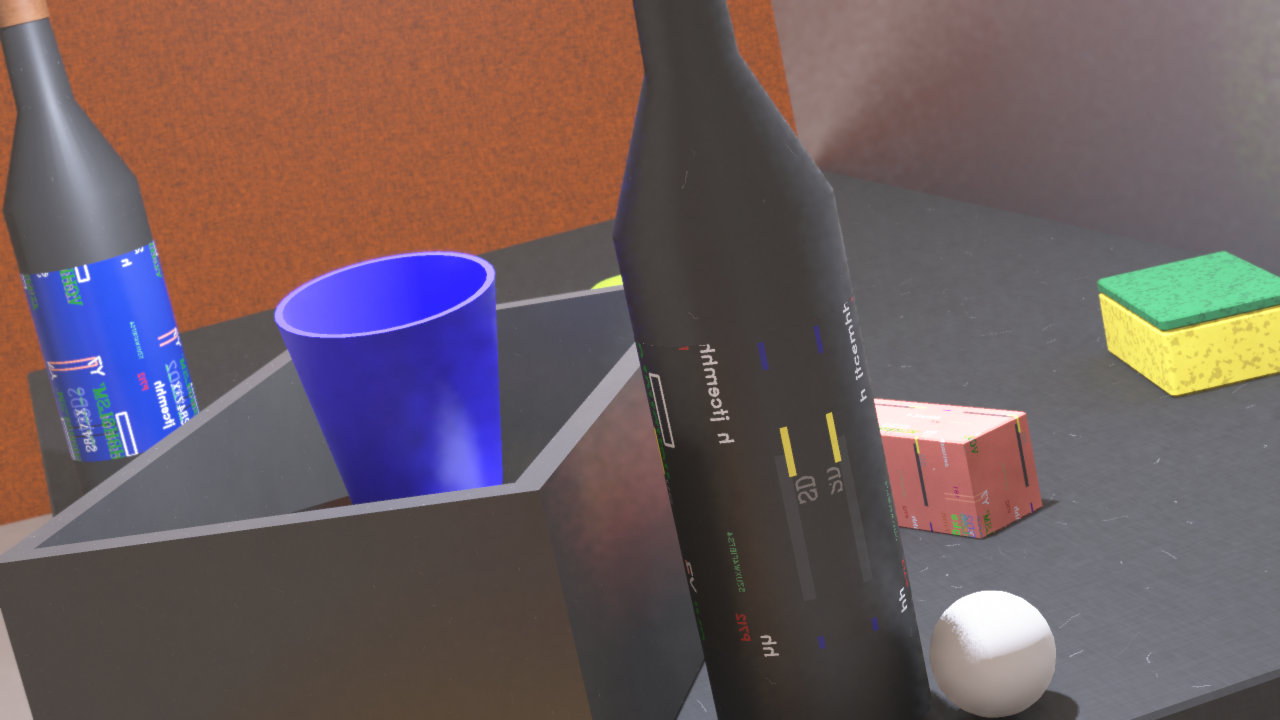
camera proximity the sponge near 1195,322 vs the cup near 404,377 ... the cup
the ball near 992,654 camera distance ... 73.5 centimeters
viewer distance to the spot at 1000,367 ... 118.8 centimeters
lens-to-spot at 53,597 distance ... 75.3 centimeters
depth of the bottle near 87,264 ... 121.8 centimeters
